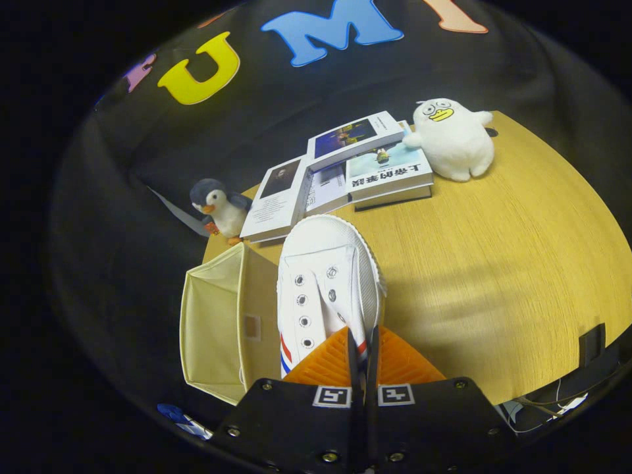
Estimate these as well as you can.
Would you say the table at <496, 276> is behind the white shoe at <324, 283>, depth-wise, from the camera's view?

Yep.

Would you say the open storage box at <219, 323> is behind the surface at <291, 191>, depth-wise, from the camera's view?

Nope.

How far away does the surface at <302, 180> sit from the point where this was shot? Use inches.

20.6 in.

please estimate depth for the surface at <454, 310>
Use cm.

25.5 cm.

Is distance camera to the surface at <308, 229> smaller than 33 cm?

Yep.

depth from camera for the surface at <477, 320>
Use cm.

22.6 cm.

